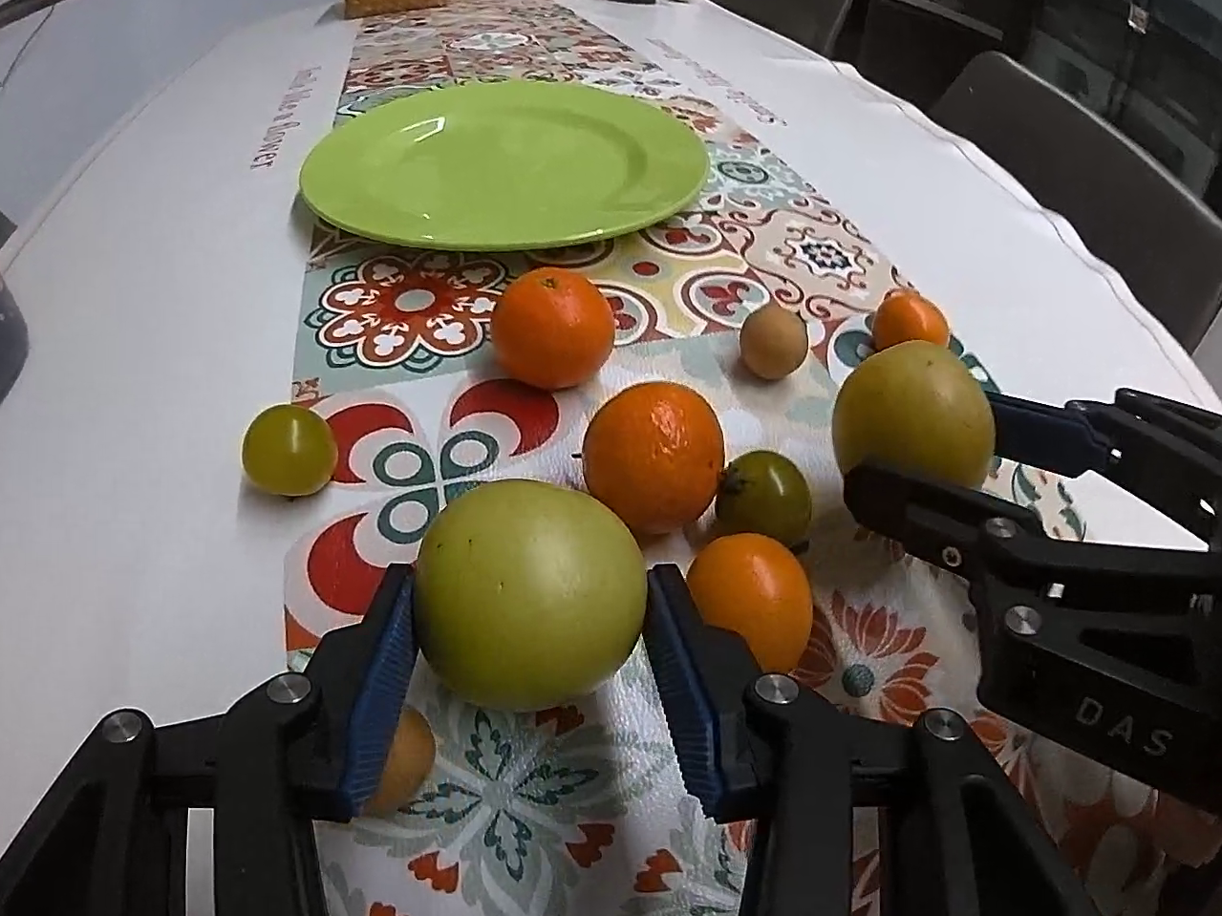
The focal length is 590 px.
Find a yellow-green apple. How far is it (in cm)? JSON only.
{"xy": [911, 415], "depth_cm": 12.4}
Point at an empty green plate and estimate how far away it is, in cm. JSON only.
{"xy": [505, 167], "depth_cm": 29.7}
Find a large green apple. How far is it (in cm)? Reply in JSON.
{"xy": [529, 592], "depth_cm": 9.9}
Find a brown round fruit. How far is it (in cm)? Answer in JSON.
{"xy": [773, 344], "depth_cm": 18.6}
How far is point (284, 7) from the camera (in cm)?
137.0
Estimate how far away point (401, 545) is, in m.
0.160
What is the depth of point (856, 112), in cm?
42.6
